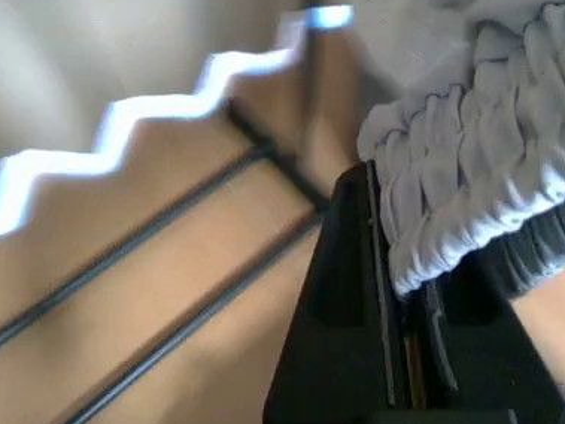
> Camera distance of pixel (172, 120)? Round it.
88 cm
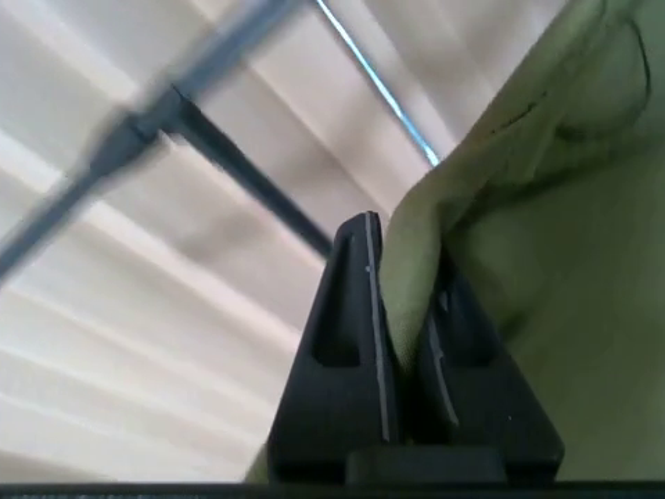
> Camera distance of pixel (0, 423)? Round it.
86 cm
